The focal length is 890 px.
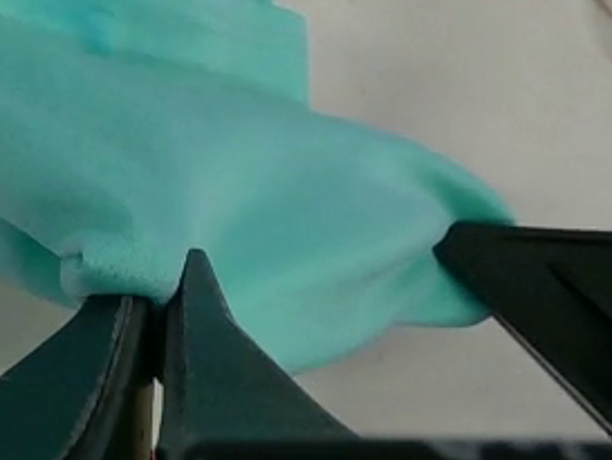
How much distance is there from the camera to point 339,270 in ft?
0.740

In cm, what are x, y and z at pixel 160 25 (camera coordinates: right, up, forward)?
(-5.0, 7.0, 29.5)

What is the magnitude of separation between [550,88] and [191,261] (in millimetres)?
505

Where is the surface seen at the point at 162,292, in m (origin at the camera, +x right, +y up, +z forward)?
(-0.019, -0.008, 0.119)

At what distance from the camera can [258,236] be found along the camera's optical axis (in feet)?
0.647

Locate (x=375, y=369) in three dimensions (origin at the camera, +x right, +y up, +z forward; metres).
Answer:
(0.033, -0.067, 0.443)

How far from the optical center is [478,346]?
52.7cm

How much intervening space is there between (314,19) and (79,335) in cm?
31.4

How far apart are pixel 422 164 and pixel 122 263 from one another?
0.162 m

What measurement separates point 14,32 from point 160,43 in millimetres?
84

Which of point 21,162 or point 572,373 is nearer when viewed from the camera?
point 21,162

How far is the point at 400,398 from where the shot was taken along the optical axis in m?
0.463

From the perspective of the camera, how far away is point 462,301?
30.1 centimetres

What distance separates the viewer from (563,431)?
628mm

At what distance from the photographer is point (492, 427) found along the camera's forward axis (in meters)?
0.545

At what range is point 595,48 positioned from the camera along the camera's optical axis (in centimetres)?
65.4

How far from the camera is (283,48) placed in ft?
1.166

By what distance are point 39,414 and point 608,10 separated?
0.665 meters

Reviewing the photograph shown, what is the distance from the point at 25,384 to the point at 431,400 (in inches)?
16.50
